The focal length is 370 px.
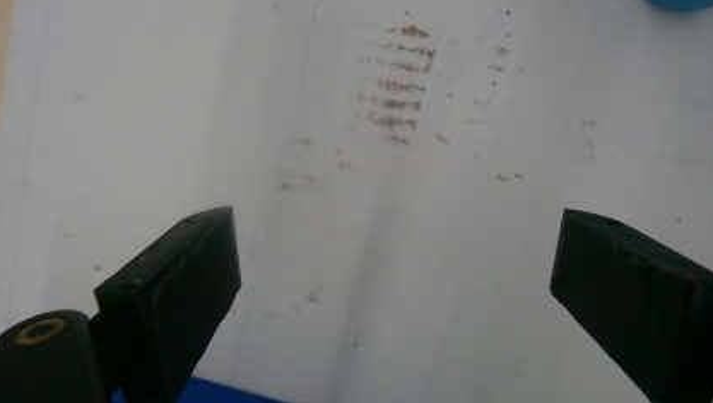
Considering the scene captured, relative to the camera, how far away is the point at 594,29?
8.48 inches

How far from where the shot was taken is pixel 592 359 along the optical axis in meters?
0.235

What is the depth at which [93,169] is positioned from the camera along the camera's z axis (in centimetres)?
25.5

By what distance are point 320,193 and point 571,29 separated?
180mm

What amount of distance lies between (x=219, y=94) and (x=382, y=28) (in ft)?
0.367

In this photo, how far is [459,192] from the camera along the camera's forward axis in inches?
9.13

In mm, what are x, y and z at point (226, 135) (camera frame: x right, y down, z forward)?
(-85, -43, 243)

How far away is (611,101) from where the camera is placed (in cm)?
21.8

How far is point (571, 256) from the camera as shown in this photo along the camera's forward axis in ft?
0.276

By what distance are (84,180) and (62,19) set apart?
0.352 feet

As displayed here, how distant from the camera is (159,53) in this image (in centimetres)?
24.2

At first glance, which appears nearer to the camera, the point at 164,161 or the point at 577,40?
the point at 577,40

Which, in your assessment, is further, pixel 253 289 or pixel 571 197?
pixel 253 289

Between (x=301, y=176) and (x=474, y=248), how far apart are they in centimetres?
11.9

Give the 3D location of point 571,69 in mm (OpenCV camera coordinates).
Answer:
(128, -79, 219)

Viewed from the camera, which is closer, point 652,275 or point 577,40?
point 652,275

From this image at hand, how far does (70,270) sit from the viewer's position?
26.4cm

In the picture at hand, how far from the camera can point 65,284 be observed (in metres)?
0.266

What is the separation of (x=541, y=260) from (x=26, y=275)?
35.7 cm

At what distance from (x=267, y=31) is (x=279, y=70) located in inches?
1.01

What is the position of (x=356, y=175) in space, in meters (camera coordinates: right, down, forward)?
(0.000, -0.017, 0.237)
